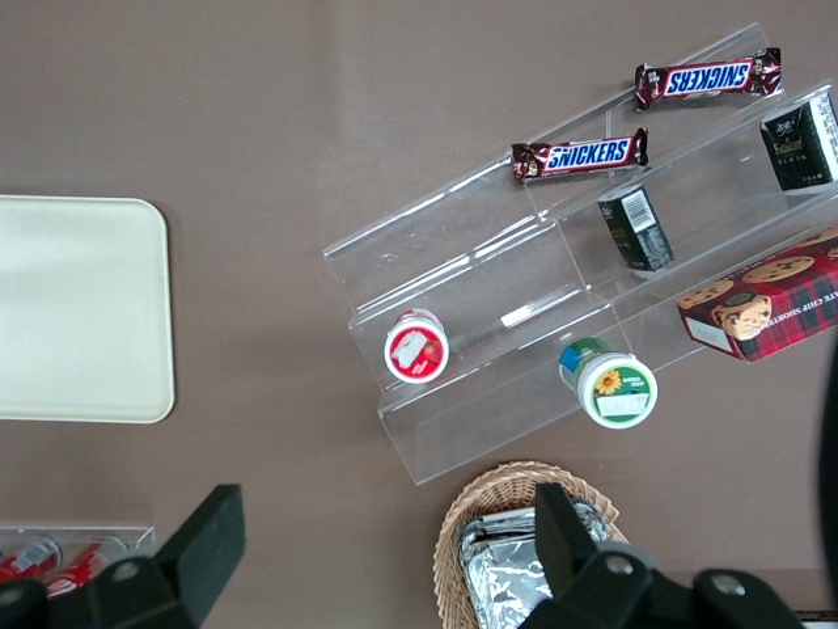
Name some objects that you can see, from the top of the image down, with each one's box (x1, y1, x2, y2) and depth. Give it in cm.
clear plastic organizer: [325, 24, 784, 314], 56.0 cm
clear plastic organizer: [350, 94, 833, 484], 56.5 cm
Snickers candy bar: [512, 127, 648, 183], 50.7 cm
small black box: [598, 185, 674, 273], 43.6 cm
white jar with red lid: [384, 308, 449, 384], 40.5 cm
green sunflower lid jar: [559, 338, 657, 430], 34.9 cm
wicker basket: [433, 461, 627, 629], 58.5 cm
silver foil bag: [460, 499, 608, 629], 52.3 cm

